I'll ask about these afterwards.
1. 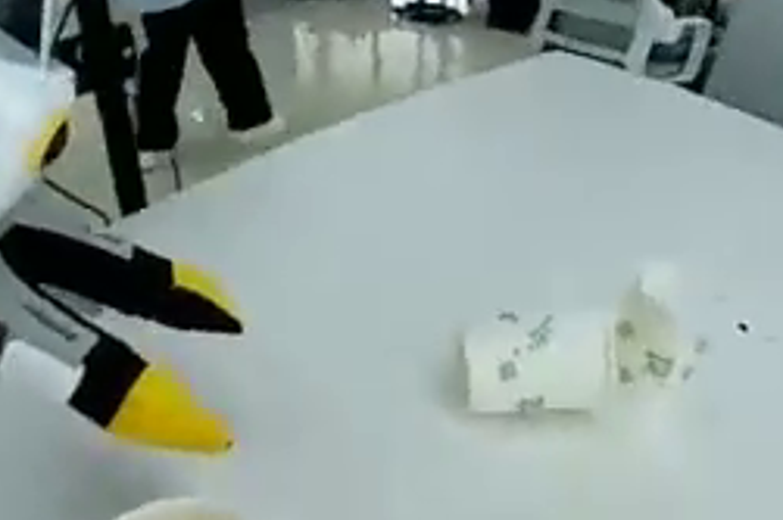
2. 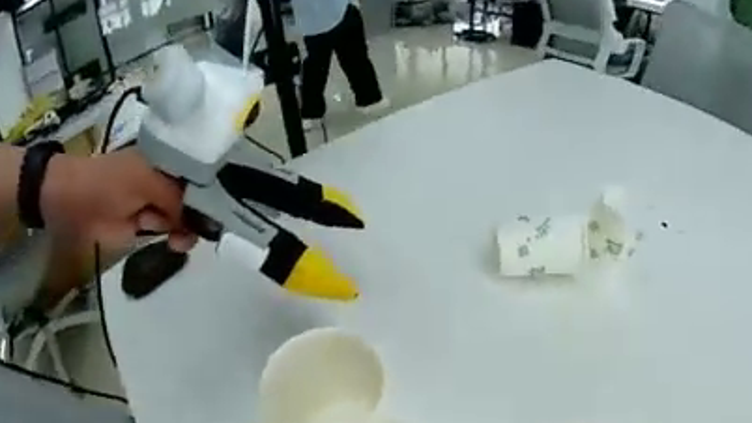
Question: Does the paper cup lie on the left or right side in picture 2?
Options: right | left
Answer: right

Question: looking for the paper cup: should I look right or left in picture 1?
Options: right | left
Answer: right

